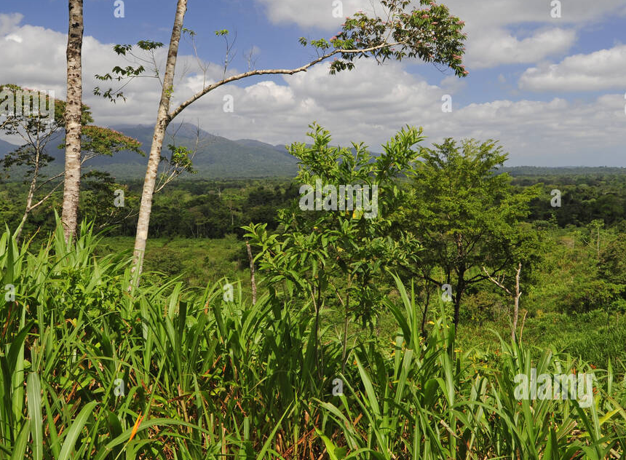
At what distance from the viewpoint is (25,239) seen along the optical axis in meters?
3.34

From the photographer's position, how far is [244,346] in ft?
8.59

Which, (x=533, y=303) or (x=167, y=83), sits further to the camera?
(x=533, y=303)

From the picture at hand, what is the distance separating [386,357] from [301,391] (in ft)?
1.90

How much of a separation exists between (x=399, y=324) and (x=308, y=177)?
0.89 metres

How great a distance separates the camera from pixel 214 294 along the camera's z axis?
300 cm

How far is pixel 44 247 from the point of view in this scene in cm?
323

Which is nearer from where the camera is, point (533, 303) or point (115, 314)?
point (115, 314)

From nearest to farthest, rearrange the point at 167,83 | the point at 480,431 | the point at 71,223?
the point at 480,431, the point at 71,223, the point at 167,83

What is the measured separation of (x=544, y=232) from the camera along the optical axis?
17484 mm

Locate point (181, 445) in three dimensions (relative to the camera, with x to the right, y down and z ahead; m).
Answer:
(-0.52, 0.85, 1.86)

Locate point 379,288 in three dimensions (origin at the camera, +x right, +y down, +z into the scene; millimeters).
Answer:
(369, 321, 2518)

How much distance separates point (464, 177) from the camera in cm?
1571

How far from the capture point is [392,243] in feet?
7.40

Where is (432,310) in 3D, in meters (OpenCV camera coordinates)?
(0.76, 0.51, 2.89)

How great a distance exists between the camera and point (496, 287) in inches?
753

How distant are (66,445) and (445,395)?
1.56 m

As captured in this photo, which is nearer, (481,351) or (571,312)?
(481,351)

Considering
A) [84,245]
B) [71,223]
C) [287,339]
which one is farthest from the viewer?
[71,223]

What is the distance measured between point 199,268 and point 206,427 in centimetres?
4130

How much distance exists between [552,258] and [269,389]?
1721 cm

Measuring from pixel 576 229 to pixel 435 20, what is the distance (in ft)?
135

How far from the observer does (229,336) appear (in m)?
2.62
